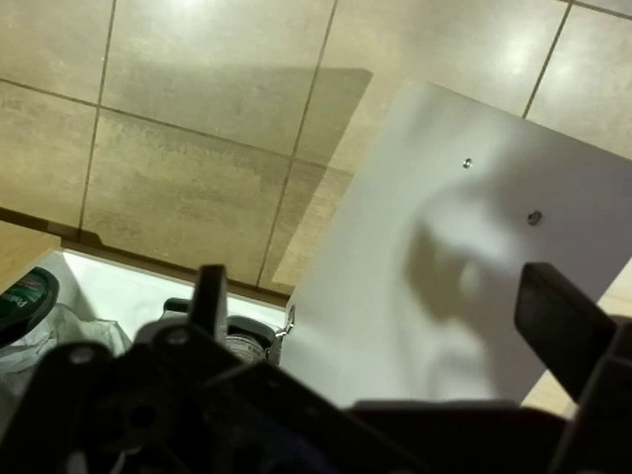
So how much further back is pixel x=594, y=144 than pixel x=578, y=214, then? Roughly is fine. Don't use digits.
Answer:
Six hundred ninety-one millimetres.
Give the 3D distance separating pixel x=578, y=214 and pixel x=163, y=68. Roughly is fine. Don't use digits.
Answer:
Seven hundred ninety-four millimetres.
Give me the range from the camera to pixel x=163, y=68. Roughly is fine. Don't use digits.
Answer:
Nine hundred one millimetres.
Compute the depth of pixel x=144, y=211 in camera coordinates. Roughly is fine. Don't use digits.
Answer:
Nine hundred eighty-eight millimetres.
Compute the norm of the vector from pixel x=144, y=211 to pixel x=303, y=69. Roughly is fine. Don't use digits.
Answer:
Three hundred eighty-eight millimetres.
